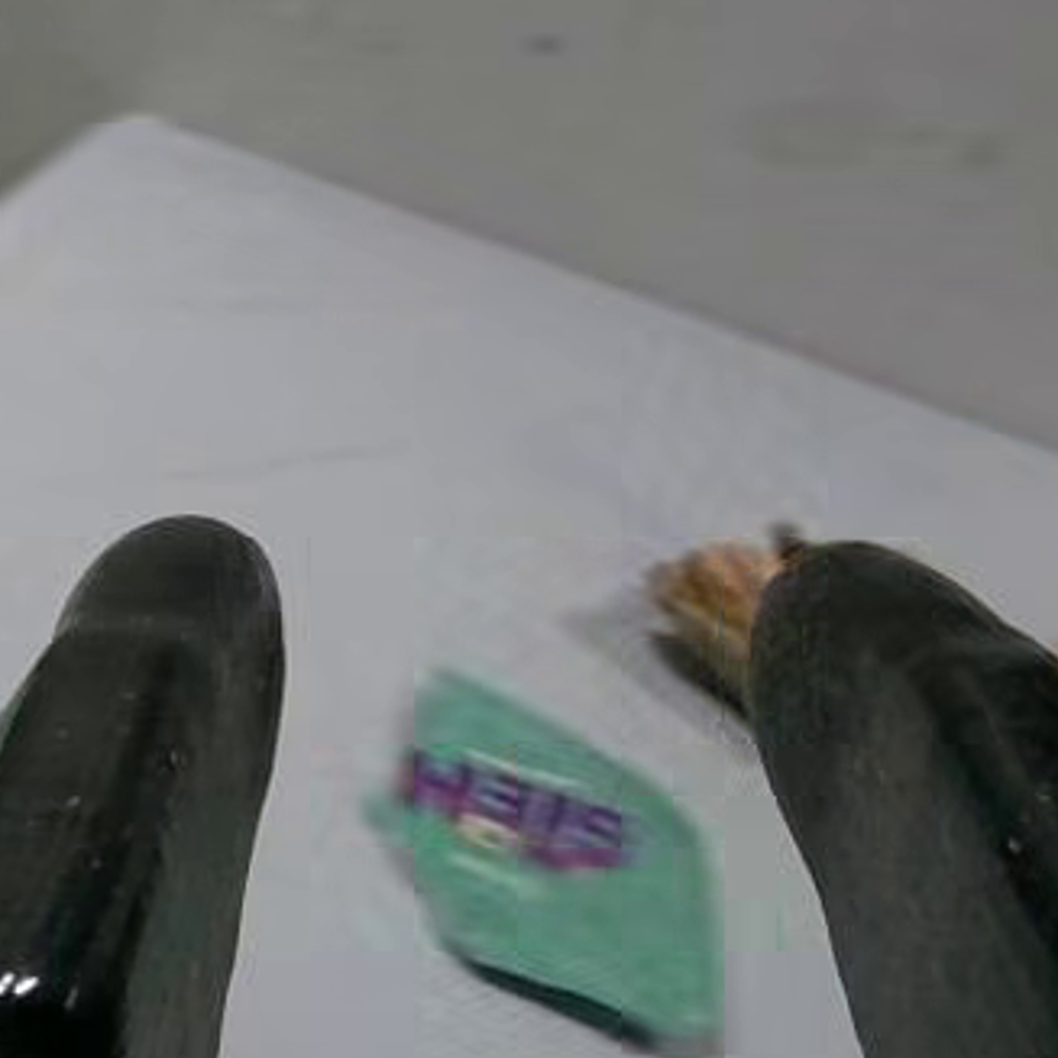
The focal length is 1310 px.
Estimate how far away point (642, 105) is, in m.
0.87
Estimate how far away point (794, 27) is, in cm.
85.5
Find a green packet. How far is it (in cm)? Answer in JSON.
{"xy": [551, 852], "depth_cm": 27.3}
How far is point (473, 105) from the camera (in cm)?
86.7
